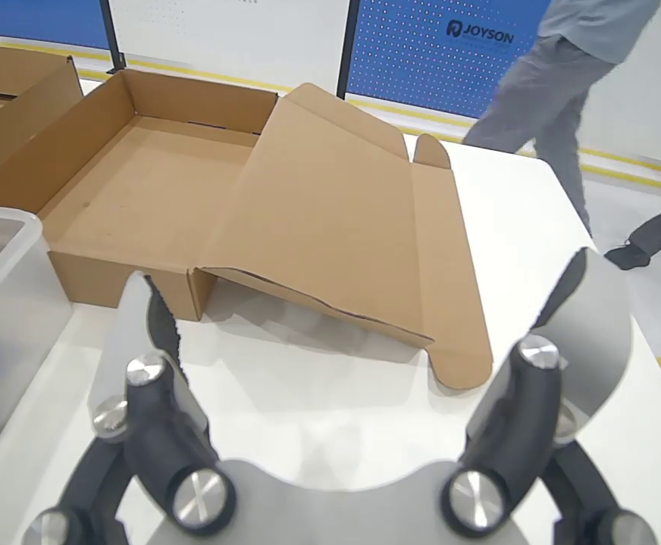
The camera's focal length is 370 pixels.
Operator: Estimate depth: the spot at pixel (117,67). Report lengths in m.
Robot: 2.29 meters
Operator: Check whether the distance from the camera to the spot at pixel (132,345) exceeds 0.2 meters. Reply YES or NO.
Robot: NO
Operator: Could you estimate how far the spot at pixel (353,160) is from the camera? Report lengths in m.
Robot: 0.44 meters
